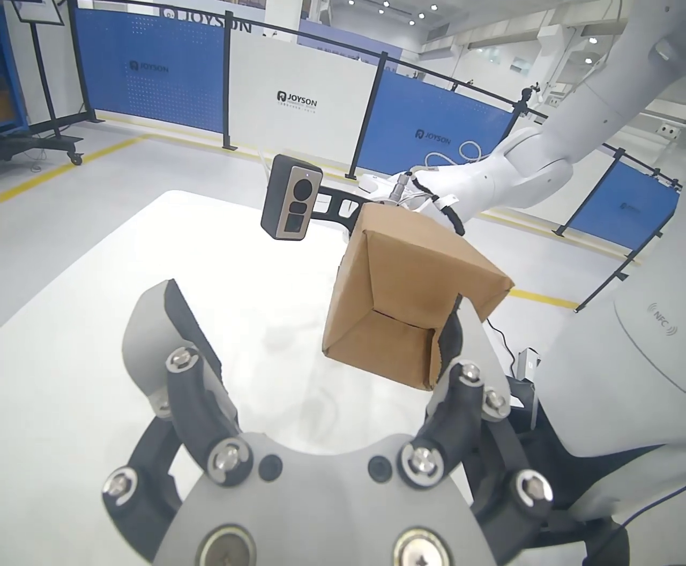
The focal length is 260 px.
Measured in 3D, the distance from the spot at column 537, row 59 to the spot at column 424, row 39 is 1.90 m.
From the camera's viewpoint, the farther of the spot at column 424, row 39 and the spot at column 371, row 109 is the spot at column 424, row 39.
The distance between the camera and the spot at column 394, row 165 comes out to 2.89 m.
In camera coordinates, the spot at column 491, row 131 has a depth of 2.61 m.
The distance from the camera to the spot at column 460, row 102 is 2.47 m.
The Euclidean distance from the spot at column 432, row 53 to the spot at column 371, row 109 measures 2.75 m.
